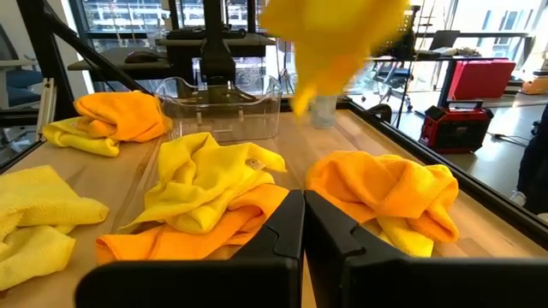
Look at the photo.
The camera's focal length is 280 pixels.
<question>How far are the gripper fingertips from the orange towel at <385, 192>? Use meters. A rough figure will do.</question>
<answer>0.25</answer>
